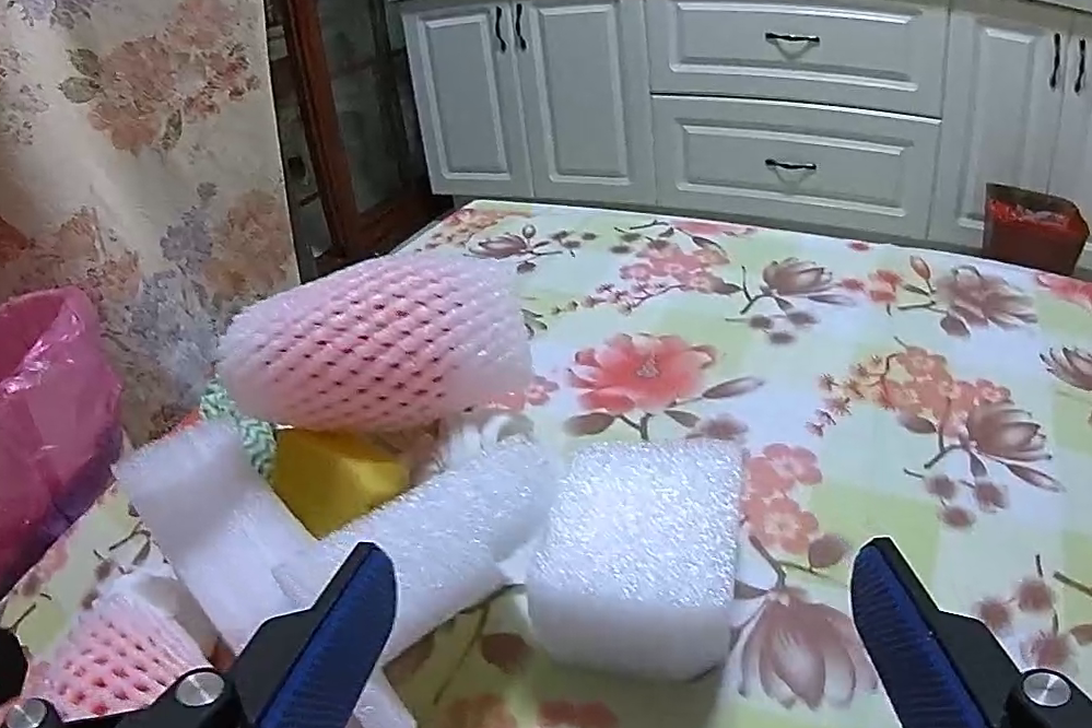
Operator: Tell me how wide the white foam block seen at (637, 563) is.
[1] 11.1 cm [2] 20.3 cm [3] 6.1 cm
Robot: [3] 6.1 cm
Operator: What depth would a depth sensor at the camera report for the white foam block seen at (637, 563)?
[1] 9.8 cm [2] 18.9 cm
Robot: [2] 18.9 cm
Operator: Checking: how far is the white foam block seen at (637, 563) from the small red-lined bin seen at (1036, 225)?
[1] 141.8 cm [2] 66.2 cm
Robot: [1] 141.8 cm
